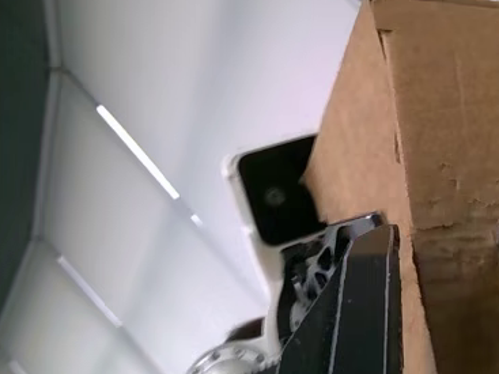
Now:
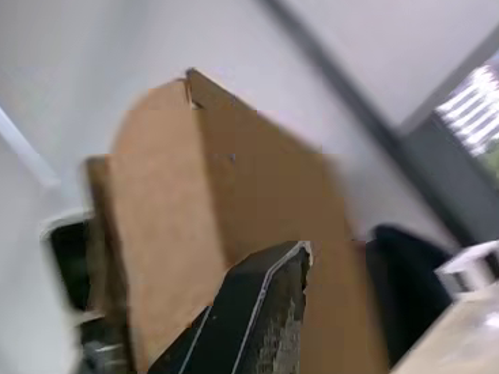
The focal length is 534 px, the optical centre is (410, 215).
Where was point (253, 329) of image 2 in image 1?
on the gripper
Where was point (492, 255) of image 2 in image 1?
out of view
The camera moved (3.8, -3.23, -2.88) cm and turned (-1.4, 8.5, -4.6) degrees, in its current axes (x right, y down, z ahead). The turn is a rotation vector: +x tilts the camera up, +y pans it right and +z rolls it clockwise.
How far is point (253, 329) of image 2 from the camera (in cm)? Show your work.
In image 1: it moves with the camera, so can't triangulate
Estimated depth ≈ 6.8 cm
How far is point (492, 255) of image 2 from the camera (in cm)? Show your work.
In image 1: out of view, so can't triangulate
Estimated depth ≈ 72.7 cm
